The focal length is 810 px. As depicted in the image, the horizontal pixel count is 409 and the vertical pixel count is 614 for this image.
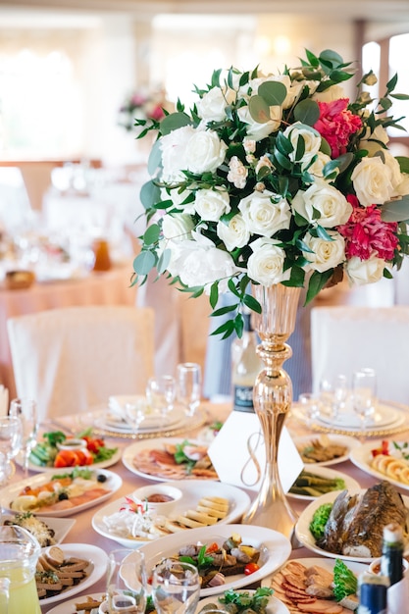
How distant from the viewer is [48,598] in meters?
1.36

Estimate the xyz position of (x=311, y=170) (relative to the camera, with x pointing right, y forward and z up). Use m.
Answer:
(0.18, 1.37, 0.23)

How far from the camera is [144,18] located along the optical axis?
12.7 m

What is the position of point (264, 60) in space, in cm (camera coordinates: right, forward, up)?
(101, 1368, 418)

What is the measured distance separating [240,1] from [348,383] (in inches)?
425

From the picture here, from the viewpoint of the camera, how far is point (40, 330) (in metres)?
2.81

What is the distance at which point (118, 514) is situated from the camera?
5.44 feet

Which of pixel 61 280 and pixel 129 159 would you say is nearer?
pixel 61 280

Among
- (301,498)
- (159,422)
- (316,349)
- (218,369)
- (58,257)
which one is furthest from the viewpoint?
(58,257)

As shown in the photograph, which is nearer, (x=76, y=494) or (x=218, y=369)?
(x=76, y=494)

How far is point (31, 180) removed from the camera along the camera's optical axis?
8.48 metres

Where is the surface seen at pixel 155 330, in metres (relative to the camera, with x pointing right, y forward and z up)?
(-0.29, 4.79, -0.14)

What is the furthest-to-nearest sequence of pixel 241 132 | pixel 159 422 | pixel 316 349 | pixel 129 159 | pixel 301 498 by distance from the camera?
pixel 129 159
pixel 316 349
pixel 159 422
pixel 301 498
pixel 241 132

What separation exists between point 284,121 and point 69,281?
2914mm

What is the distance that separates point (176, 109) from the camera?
5.23ft

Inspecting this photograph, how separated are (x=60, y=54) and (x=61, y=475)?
546 inches

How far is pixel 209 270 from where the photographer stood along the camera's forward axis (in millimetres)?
1477

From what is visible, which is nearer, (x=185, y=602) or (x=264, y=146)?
(x=185, y=602)

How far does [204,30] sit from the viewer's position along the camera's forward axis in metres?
15.2

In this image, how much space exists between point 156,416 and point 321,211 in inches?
44.0

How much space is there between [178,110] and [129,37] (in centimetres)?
1210

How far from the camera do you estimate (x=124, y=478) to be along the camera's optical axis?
198 cm

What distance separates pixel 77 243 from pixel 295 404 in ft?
9.17
